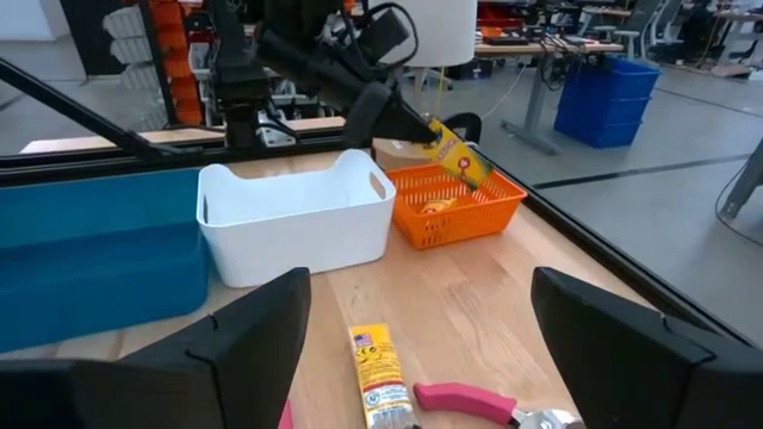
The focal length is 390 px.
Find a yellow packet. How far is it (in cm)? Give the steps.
Position in the image: (388, 409)
Endpoints: (358, 382), (401, 374)
Size in pixels = sqrt((401 - 358)^2 + (382 - 374)^2) = 44 px
Real size: about 3.3 cm
Depth = focal length * real size / size in pixels = 390 * 3.3 / 44 = 29.2 cm
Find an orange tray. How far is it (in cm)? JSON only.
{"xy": [483, 210], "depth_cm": 44.7}
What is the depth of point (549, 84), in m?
2.884
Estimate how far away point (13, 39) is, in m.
3.607
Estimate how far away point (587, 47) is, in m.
2.600
